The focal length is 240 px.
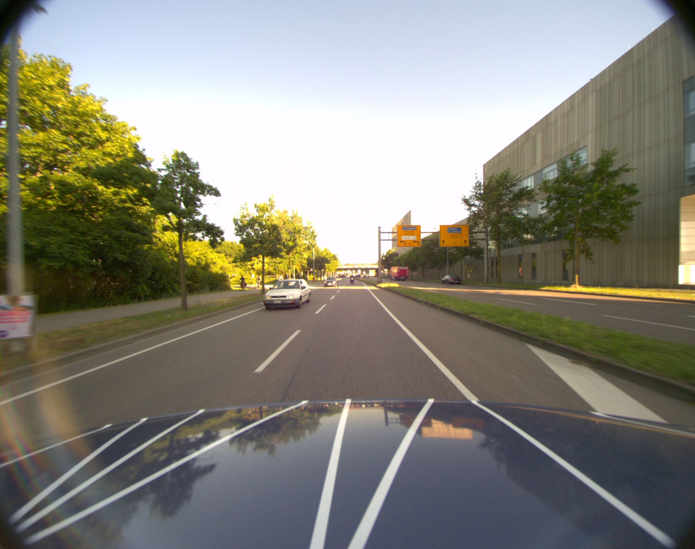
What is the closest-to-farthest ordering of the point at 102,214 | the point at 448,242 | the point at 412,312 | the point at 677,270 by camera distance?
the point at 412,312 → the point at 102,214 → the point at 677,270 → the point at 448,242

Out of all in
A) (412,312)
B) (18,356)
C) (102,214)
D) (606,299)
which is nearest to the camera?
(18,356)

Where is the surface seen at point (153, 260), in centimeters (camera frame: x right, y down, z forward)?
(-1211, -106, 1511)

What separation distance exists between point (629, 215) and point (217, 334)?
1139 inches

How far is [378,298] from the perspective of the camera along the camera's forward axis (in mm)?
16178

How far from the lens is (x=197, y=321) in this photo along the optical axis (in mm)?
8856

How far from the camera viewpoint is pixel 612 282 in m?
23.8

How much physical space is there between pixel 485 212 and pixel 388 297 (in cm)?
2361

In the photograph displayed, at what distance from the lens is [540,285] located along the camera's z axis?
2805 centimetres

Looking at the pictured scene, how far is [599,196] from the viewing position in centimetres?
1806

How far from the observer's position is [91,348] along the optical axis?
565cm

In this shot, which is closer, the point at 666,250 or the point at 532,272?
the point at 666,250

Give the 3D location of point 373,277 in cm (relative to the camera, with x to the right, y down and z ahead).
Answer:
(489, 3, 4827)

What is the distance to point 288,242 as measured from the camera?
28800 mm

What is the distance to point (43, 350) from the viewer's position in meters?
5.65

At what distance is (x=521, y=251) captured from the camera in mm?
36101

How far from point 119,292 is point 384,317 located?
21440mm

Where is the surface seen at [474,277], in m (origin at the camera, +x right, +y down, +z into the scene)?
(25.41, 0.01, 49.53)

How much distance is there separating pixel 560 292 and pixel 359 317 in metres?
20.2

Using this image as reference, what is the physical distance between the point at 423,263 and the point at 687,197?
135 ft

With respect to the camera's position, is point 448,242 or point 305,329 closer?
point 305,329

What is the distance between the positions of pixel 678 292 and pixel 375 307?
70.0ft

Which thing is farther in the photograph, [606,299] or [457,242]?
[457,242]
